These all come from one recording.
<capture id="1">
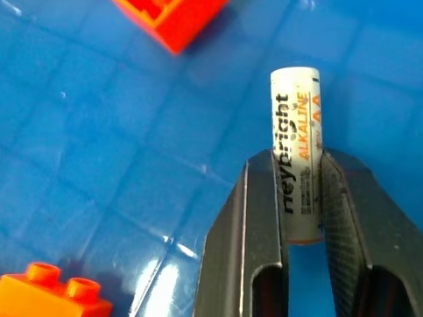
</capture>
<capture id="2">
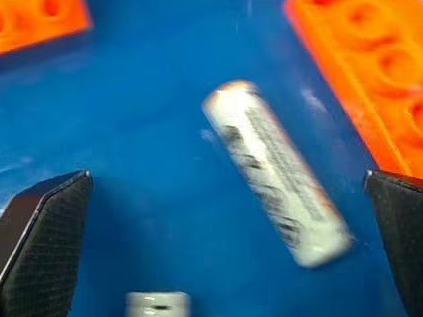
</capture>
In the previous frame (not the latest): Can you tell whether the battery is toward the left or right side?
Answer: right
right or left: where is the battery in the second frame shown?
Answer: right
